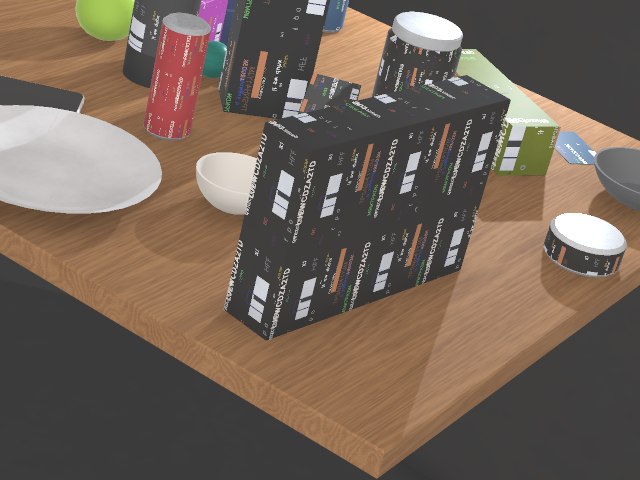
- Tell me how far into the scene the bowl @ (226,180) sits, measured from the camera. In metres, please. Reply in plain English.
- From the viewpoint of this photo, the bowl @ (226,180) is 1.79 meters away.
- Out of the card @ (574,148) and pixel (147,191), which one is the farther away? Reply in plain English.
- In this photo, of the card @ (574,148) and pixel (147,191), the more distant one is the card @ (574,148).
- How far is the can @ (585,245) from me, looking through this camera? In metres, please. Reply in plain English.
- The estimated depth of the can @ (585,245) from the camera is 1.79 meters.
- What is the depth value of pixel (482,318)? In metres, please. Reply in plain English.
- Relative to the camera, pixel (482,318) sits at a depth of 1.68 meters.
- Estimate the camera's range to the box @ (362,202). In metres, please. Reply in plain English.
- From where the picture was taken, the box @ (362,202) is about 1.56 meters away.
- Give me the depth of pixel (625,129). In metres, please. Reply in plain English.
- Seen from the camera, pixel (625,129) lies at a depth of 2.36 meters.
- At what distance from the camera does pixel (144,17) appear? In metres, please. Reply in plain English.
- From the viewpoint of this photo, pixel (144,17) is 1.95 meters away.
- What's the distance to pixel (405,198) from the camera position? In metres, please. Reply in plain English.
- The scene depth at pixel (405,198) is 1.61 meters.
